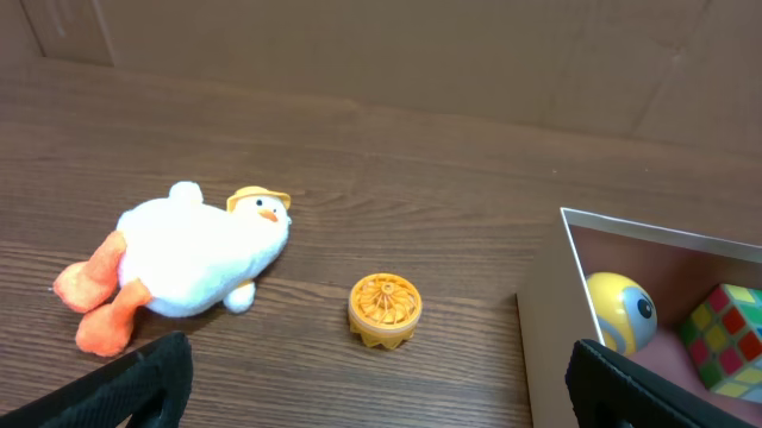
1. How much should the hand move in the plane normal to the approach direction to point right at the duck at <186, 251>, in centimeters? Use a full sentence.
In the end effector's frame, pointing the fingers straight at the duck at <186, 251> calls for a shift of 12.0 cm left and 5.2 cm down.
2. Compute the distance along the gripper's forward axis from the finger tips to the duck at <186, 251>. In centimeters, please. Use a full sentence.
Measured along the approach axis, the fingertips are short of the duck at <186, 251> by 13.1 cm.
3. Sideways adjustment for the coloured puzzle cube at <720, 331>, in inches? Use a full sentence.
The left/right gap between the gripper fingers and the coloured puzzle cube at <720, 331> measures 9.4 in right.
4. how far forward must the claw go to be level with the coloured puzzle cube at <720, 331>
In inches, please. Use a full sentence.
The forward offset of the coloured puzzle cube at <720, 331> from the gripper's fingertips along the gripper's pointing direction is 5.4 in.
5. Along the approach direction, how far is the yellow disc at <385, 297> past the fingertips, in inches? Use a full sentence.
The along-axis distance from the fingertips to the yellow disc at <385, 297> works out to 5.9 in.
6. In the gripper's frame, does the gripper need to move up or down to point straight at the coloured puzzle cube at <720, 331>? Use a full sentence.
In gripper coordinates, pointing straight at the coloured puzzle cube at <720, 331> requires the gripper to move down.
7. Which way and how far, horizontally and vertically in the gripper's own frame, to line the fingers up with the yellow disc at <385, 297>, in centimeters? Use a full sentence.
To center the yellow disc at <385, 297> on the tool axis, the gripper moves 0.2 cm right and 10.2 cm down.
